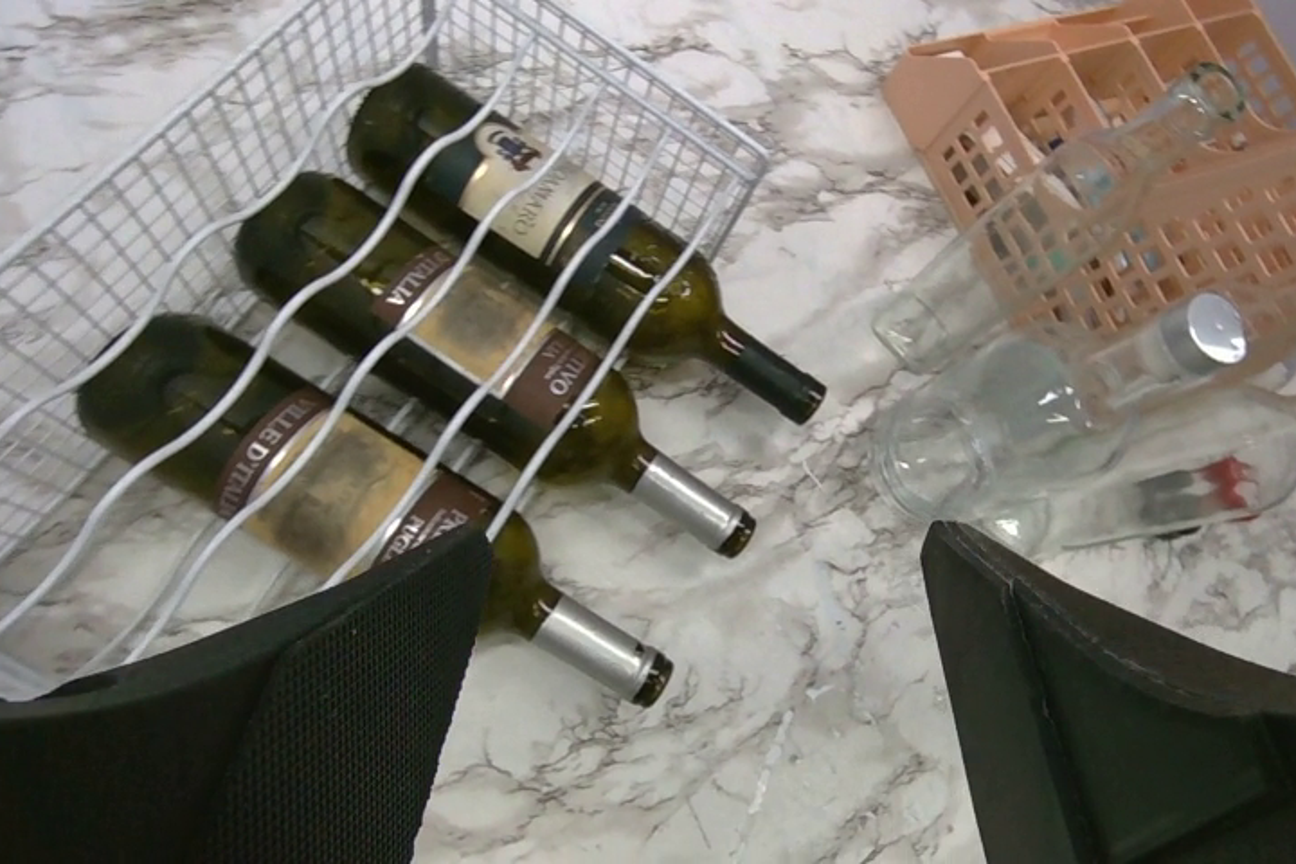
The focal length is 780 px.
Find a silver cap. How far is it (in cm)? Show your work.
Location: (1199, 323)
Edges: (1191, 298), (1216, 369)
Apparent span = √((1216 − 1191)² + (369 − 298)²) = 75 px
Real span ≈ 3.1 cm
Distance = focal length × real span ÷ apparent span = 780 × 3.1 ÷ 75 = 32.2 cm
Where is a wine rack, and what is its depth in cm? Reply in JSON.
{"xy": [38, 499], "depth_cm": 37.1}
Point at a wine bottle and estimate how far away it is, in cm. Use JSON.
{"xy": [161, 386], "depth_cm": 32.5}
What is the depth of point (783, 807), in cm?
44.3
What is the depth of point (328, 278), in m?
0.340
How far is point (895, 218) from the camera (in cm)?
58.5
